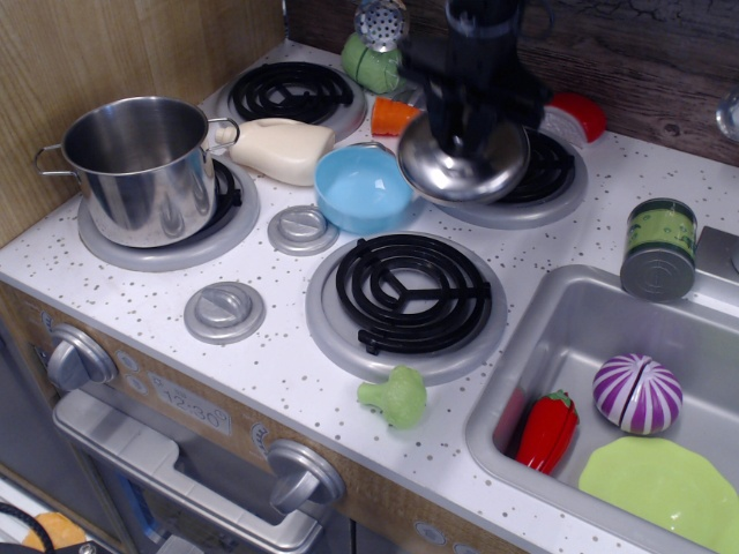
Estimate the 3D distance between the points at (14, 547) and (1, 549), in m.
0.004
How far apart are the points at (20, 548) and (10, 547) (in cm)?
0.4
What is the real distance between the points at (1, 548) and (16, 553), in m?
0.006
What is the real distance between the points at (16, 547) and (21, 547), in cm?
0.2
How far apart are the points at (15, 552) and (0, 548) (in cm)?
0.6
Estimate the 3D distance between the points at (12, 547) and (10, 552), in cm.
0.2
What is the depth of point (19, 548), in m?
0.259
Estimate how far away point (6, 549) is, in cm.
25.9
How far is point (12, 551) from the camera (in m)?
0.258
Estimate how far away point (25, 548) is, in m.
0.259
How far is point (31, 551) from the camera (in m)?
0.258
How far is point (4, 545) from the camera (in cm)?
26.0
